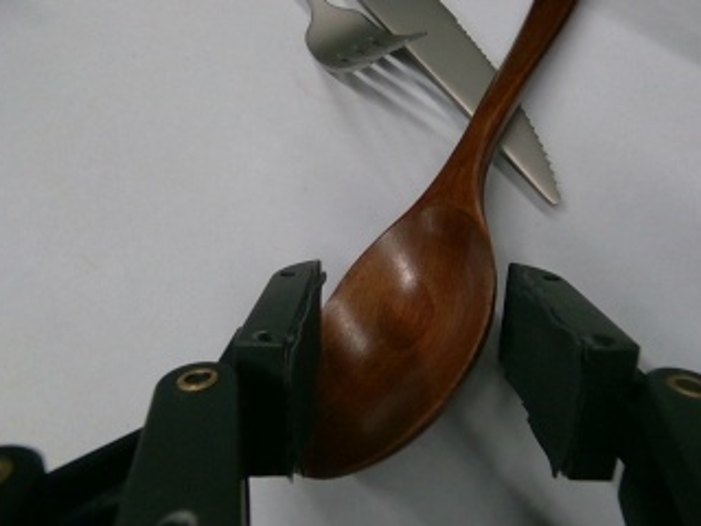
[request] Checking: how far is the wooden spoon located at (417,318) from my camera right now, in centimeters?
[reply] About 8.8 centimeters.
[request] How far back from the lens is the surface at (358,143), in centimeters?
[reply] About 13.9 centimeters.
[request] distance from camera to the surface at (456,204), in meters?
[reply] About 0.096 meters.
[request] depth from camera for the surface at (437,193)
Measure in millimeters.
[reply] About 103 millimeters.
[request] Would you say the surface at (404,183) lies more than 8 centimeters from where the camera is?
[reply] Yes.
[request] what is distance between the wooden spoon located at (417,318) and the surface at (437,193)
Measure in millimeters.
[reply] About 30 millimeters.
